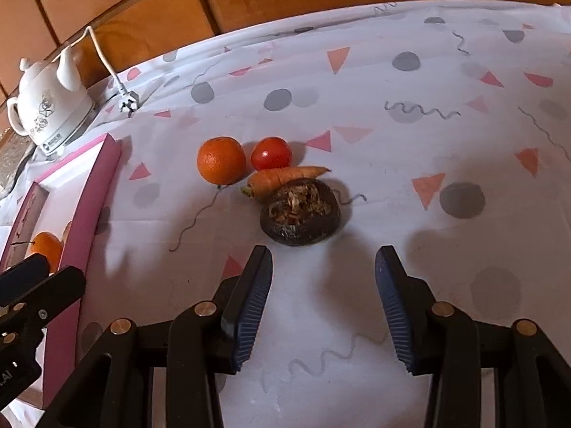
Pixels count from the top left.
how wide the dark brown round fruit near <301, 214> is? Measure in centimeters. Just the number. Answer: 4.7
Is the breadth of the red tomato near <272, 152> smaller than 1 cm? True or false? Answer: false
